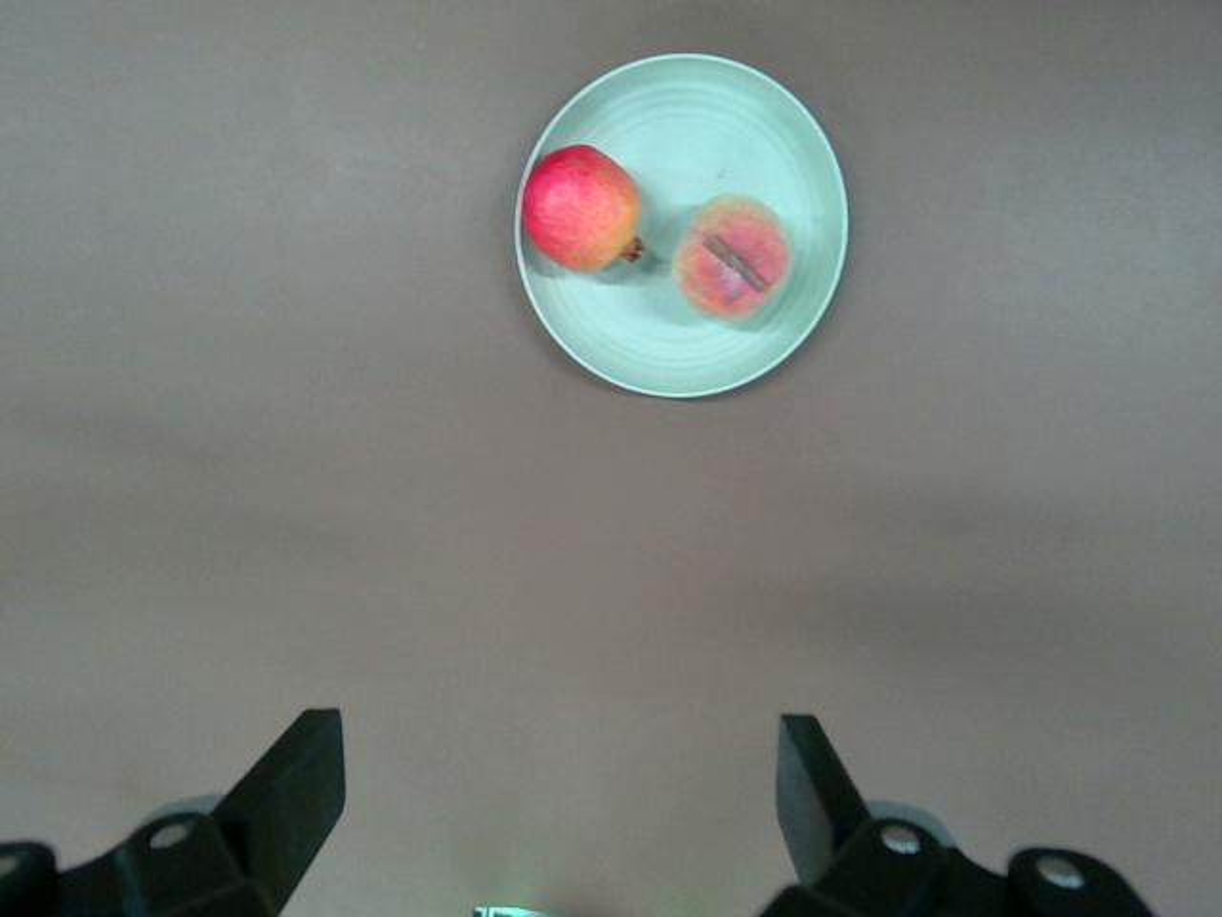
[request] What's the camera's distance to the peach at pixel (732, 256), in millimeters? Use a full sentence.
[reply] The distance from the camera to the peach at pixel (732, 256) is 464 mm.
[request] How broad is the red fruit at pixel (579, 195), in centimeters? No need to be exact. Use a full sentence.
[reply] For the red fruit at pixel (579, 195), the width is 7 cm.
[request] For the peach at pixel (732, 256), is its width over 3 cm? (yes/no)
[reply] Yes.
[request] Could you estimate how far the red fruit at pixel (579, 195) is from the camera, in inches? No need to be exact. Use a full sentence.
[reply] The z-distance from the camera to the red fruit at pixel (579, 195) is 18 in.
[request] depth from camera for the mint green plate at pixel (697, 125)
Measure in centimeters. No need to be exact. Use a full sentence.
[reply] Measured from the camera, the mint green plate at pixel (697, 125) is 51 cm away.
